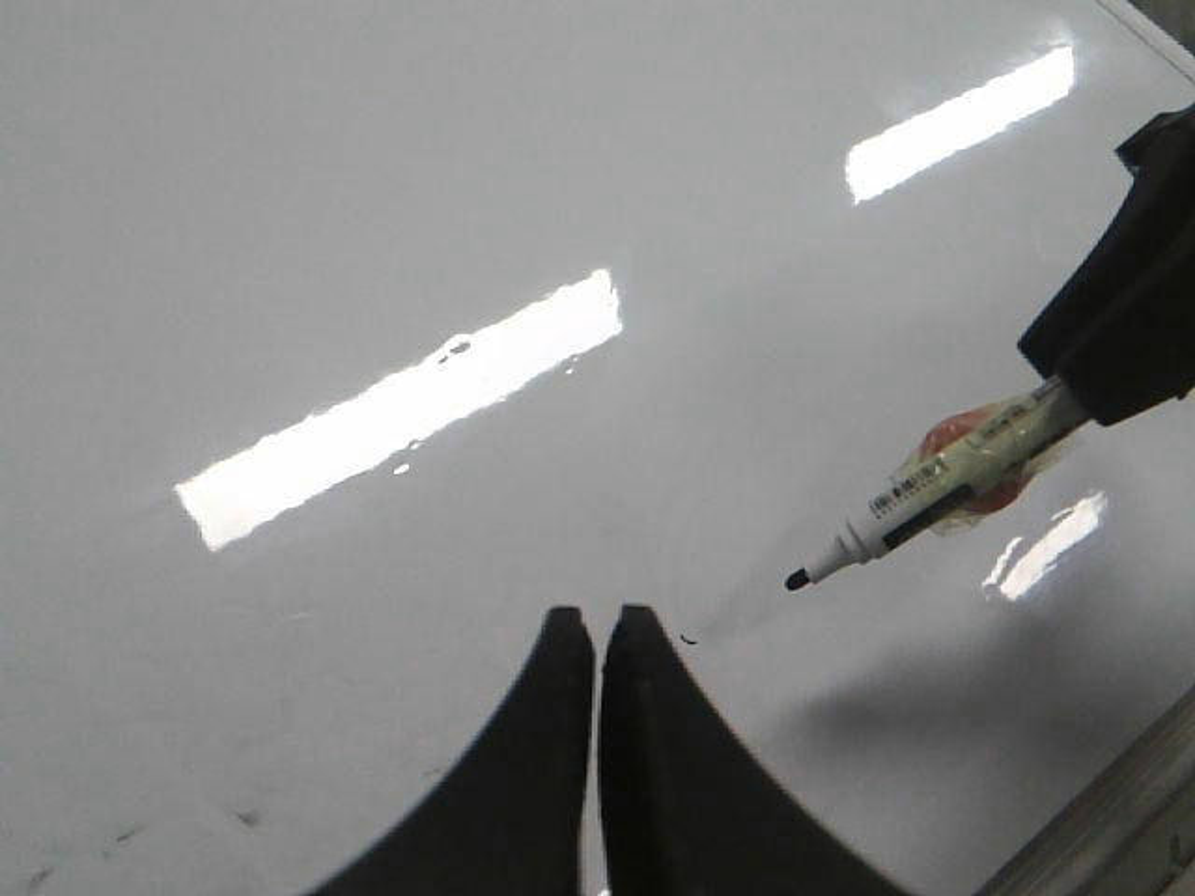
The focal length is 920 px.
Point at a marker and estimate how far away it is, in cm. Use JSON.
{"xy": [1035, 420], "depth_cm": 24.2}
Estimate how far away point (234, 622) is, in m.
0.279
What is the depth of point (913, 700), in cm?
31.3
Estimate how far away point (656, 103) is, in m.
0.434
